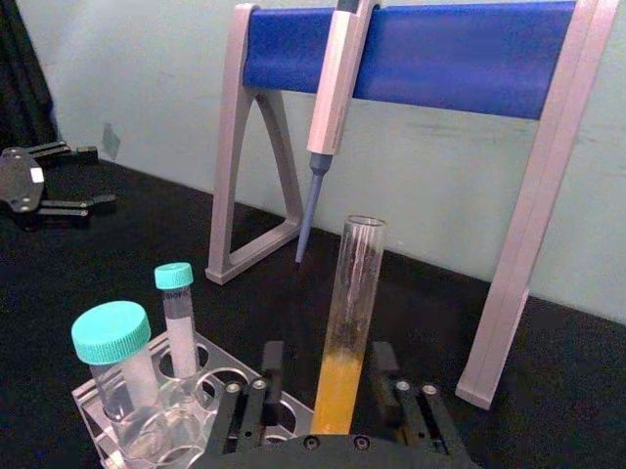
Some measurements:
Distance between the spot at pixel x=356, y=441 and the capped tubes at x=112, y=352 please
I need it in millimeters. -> around 130 millimeters
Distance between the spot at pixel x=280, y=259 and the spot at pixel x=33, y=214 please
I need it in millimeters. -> around 256 millimeters
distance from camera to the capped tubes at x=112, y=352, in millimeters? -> around 178 millimeters
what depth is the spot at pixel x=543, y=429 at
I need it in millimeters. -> around 275 millimeters
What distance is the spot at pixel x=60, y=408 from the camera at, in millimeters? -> around 285 millimeters
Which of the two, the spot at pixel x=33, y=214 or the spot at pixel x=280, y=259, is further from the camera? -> the spot at pixel x=280, y=259
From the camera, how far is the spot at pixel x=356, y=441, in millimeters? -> around 99 millimeters
